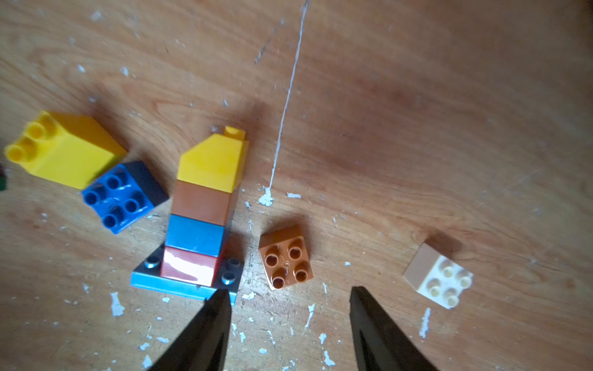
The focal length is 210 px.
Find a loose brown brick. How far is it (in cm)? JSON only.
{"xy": [285, 257], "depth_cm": 14.4}
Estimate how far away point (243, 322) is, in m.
0.172
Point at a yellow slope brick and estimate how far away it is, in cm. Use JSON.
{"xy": [64, 147], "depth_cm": 11.8}
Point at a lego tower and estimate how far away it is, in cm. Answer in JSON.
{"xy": [200, 211], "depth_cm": 12.3}
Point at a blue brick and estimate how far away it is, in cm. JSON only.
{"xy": [124, 196], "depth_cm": 13.2}
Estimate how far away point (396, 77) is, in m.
0.148
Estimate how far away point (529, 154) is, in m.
0.164
